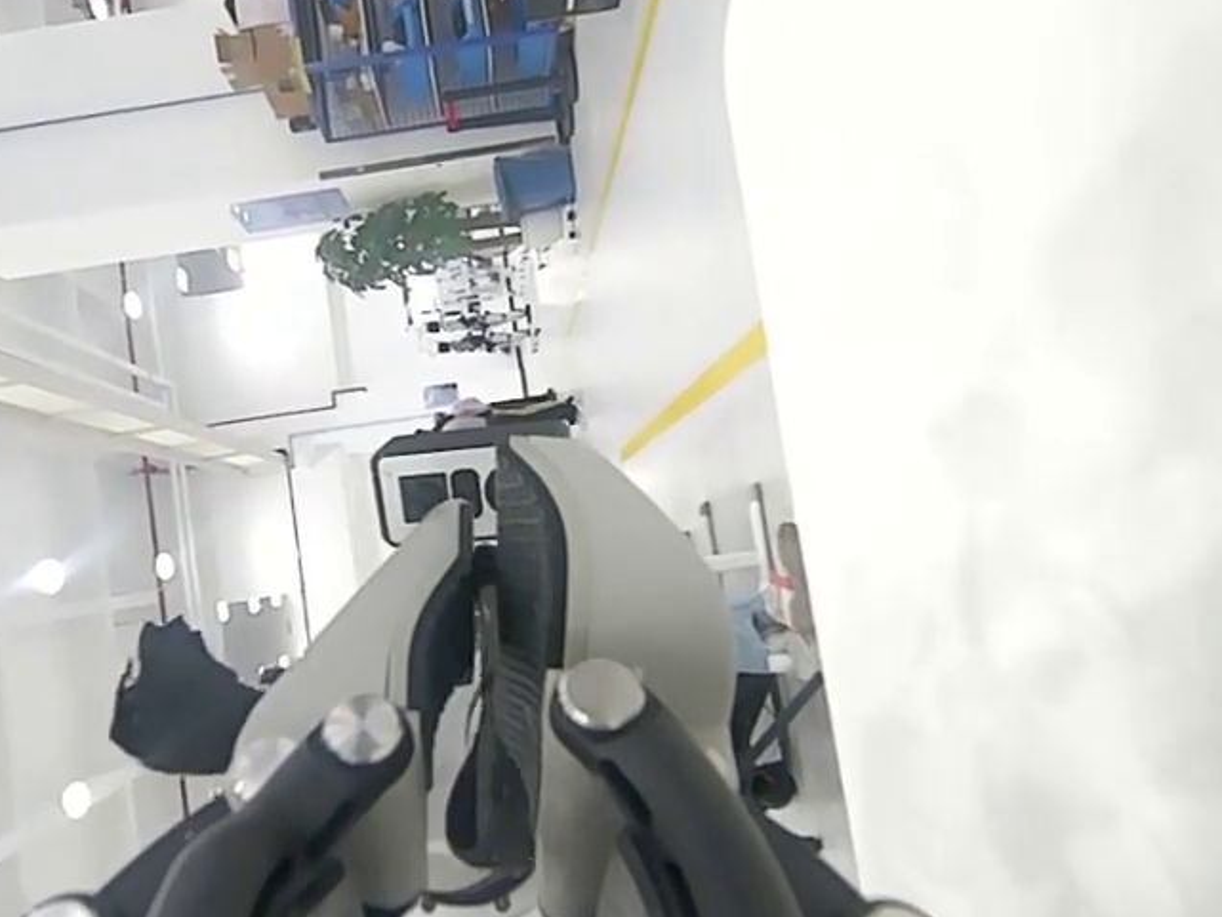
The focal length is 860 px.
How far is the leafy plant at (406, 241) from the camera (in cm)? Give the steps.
Actual span ≈ 108.9 cm
Edge pixels: (327, 272), (468, 218)
Apparent span = sqrt((468 - 327)^2 + (272 - 218)^2) = 151 px
Distance = focal length * actual span / apparent span = 860 * 108.9 / 151 = 620.2 cm
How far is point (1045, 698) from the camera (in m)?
0.271
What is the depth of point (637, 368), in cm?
449.5
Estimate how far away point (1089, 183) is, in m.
0.231
